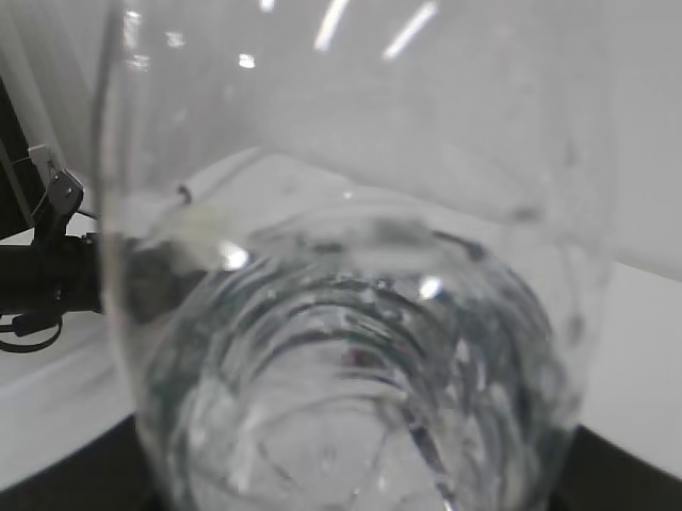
Check: point (21, 61) nearer than 70 centimetres to camera? (yes/no)
No.

Check: point (38, 99) nearer than 69 centimetres to camera? (yes/no)
No.

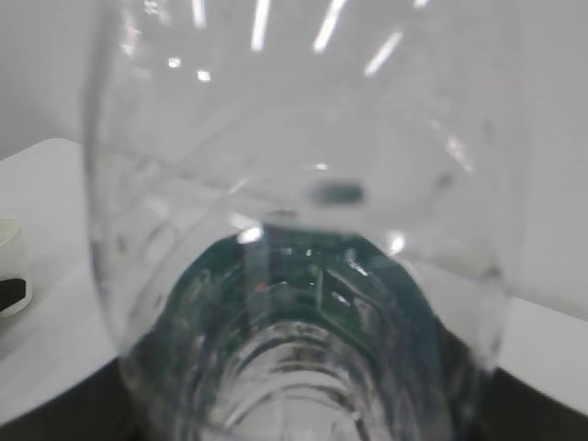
Check: point (309, 61) nearer than 40 centimetres to camera? (yes/no)
No.

Check: point (98, 260) nearer than 40 centimetres to camera? (yes/no)
No.

